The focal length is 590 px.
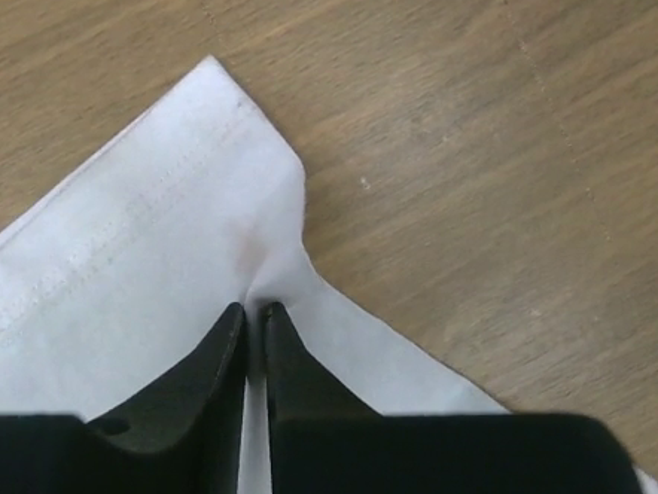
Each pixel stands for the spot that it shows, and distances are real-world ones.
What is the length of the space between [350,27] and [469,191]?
5.1 cm

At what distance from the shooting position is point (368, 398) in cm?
15.7

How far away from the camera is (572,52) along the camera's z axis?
15.1 centimetres

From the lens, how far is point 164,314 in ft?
0.494

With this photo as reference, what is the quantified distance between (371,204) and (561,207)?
1.94 inches

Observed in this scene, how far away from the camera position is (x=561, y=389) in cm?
16.2

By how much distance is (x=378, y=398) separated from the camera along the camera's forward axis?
0.515ft

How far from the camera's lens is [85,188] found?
145mm

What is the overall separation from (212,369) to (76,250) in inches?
2.72

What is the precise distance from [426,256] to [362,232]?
0.018 meters

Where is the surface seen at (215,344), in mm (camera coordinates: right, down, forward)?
(-22, 19, 113)

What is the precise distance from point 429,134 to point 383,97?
0.59 inches

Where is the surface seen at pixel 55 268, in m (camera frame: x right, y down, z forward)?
(-0.071, 0.006, 0.147)

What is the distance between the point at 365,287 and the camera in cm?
15.4

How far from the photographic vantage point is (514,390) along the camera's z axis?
0.527ft

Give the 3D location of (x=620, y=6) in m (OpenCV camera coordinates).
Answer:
(0.073, -0.060, 0.151)

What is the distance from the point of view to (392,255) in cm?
15.4

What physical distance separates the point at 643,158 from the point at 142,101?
0.129m
